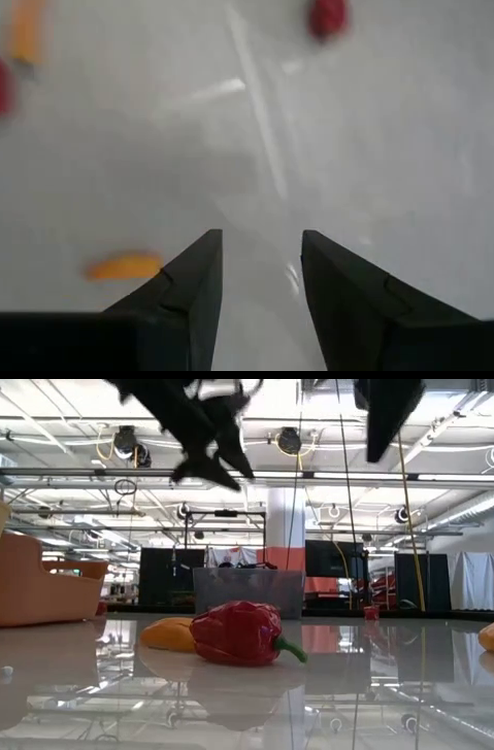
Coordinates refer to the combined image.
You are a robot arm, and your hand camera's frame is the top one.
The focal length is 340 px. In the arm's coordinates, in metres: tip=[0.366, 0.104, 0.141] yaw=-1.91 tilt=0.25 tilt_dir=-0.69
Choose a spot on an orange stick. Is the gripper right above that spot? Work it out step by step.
Orange stick: at (123, 267)
Going straight down, the gripper lands at: (229, 183)
Gap right in the image ~ -0.074 m
Gap up in the image ~ -0.056 m
Image right, in the arm's axes = (cos(yaw), sin(yaw)) = (cos(-1.91), sin(-1.91)) = (-0.333, -0.943)
Image up, in the arm's axes = (-sin(yaw), cos(yaw)) = (0.943, -0.333)
Move = gap right * image right + gap up * image up = -0.074 * (-0.333, -0.943) + (-0.056) * (0.943, -0.333) = (-0.028, 0.088) m
Goal = tip + move = (0.366, 0.104) + (-0.028, 0.088) = (0.338, 0.192) m
Length of the move = sqrt((-0.028)**2 + 0.088**2) = 0.092 m
Lined up (within 0.02 m)? 0.092 >= 0.02, so no
